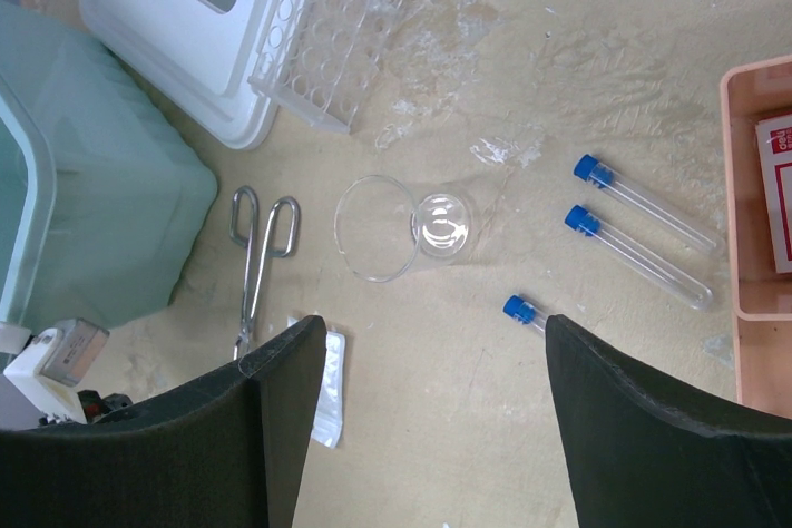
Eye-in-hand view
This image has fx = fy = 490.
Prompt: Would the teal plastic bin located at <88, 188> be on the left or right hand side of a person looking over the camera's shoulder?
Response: Left.

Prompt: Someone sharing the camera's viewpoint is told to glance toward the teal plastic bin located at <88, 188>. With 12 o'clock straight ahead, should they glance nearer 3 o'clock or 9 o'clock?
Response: 9 o'clock.

